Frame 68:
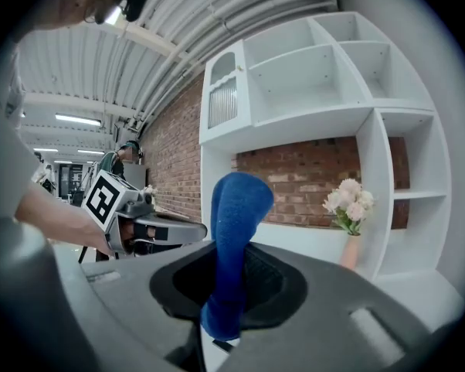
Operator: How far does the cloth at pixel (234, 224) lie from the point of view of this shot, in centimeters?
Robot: 10.2
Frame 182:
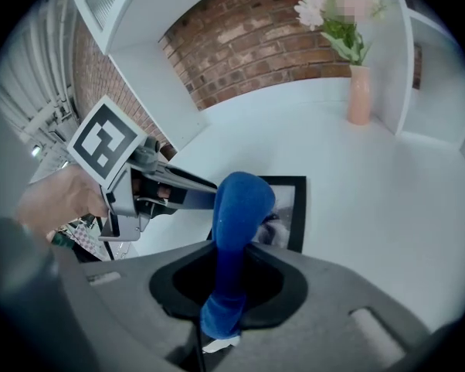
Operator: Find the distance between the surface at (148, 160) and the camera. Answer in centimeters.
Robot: 11.2
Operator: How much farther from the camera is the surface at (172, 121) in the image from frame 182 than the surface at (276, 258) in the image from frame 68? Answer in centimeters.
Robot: 35.4
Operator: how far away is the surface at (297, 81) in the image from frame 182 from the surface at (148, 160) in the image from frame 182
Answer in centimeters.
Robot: 48.2
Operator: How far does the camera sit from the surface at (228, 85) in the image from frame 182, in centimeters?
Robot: 43.8
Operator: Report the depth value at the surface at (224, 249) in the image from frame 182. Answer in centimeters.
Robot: 9.3
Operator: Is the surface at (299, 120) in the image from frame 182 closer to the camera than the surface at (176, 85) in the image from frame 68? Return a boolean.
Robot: true
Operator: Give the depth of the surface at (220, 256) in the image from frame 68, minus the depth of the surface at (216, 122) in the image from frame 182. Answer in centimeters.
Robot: -43.8
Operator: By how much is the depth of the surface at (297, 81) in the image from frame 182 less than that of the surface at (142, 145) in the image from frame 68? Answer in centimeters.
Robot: 221.1
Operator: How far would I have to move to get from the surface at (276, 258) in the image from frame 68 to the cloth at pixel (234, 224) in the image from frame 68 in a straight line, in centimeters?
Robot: 4.5
